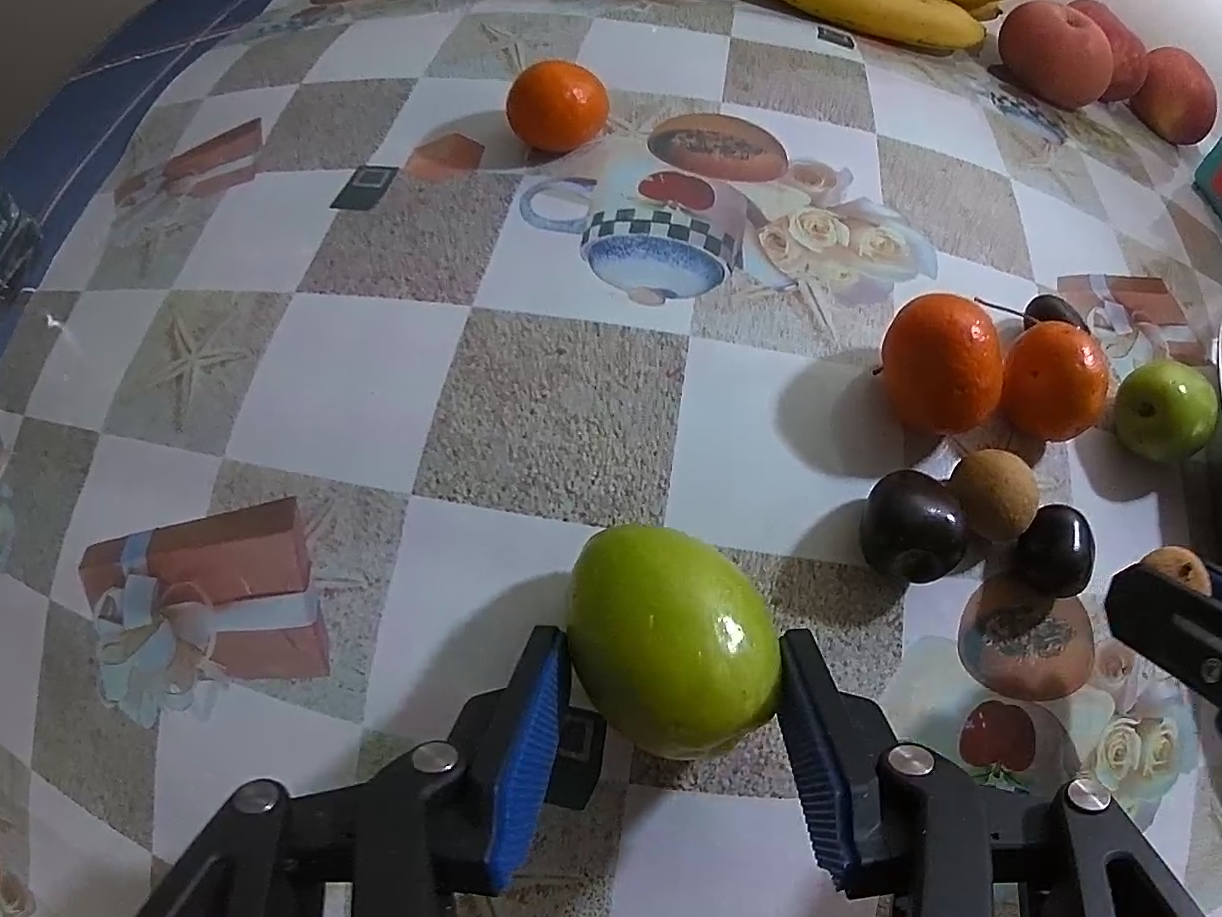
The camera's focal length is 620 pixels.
### To grasp the green fruit at (x=673, y=635), what opening width is needed? Answer in millimeters. A rough figure will do. Just the number.
39

